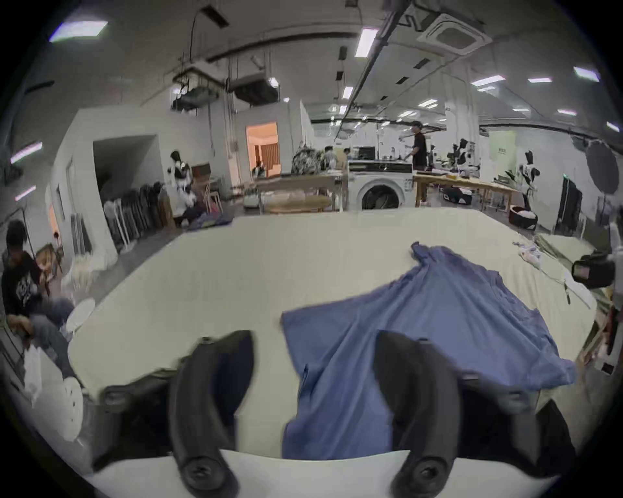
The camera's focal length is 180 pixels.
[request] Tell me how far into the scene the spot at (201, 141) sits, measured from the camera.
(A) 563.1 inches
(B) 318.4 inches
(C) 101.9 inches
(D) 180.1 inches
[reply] (D)
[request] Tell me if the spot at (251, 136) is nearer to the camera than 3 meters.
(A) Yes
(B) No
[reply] (B)
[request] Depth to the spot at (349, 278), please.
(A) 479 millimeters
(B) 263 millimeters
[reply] (A)
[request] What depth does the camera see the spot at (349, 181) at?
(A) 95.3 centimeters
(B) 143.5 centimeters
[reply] (B)
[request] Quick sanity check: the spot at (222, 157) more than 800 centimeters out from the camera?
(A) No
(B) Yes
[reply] (A)
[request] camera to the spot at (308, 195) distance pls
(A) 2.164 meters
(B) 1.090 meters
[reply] (A)
